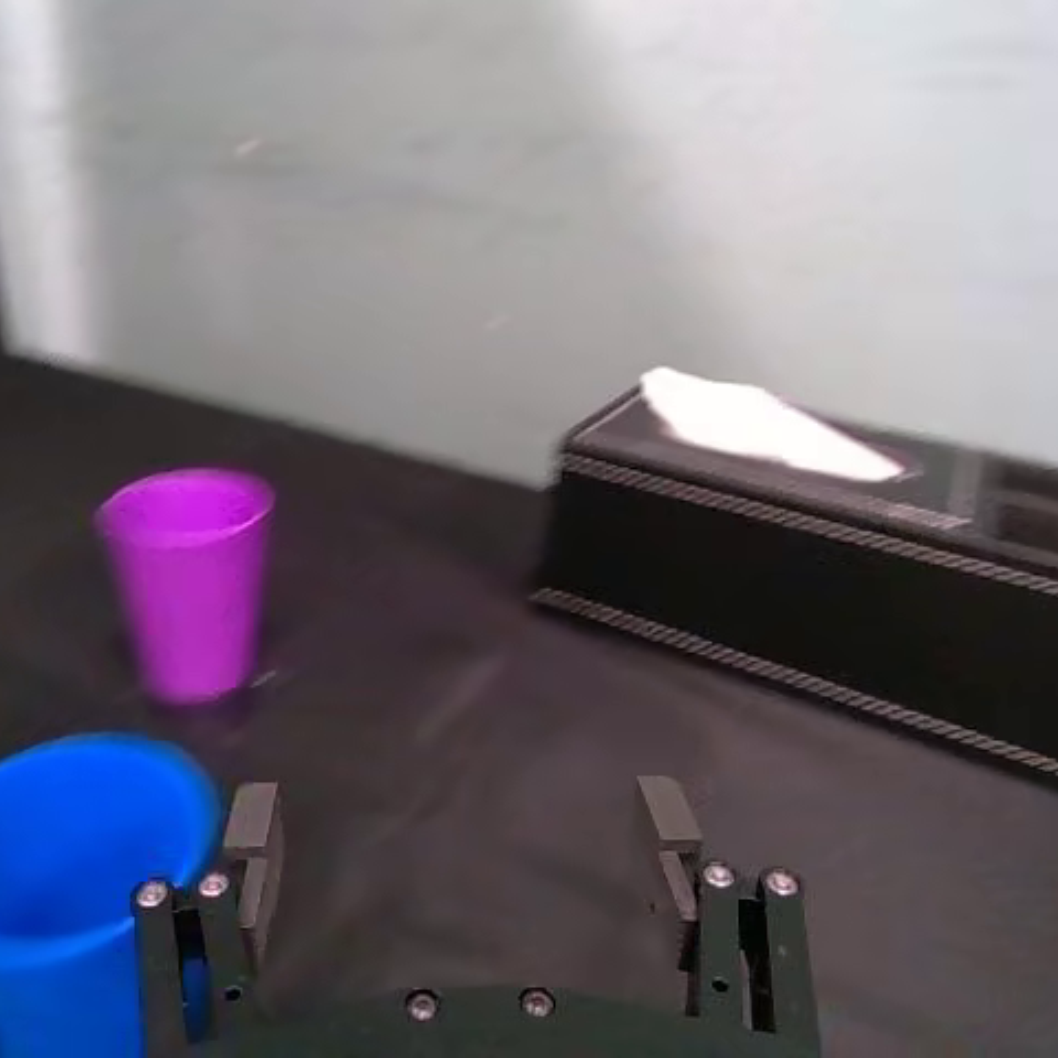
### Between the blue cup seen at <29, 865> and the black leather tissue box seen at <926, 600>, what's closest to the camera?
Looks like the blue cup.

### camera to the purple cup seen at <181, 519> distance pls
Close to 15.1 in.

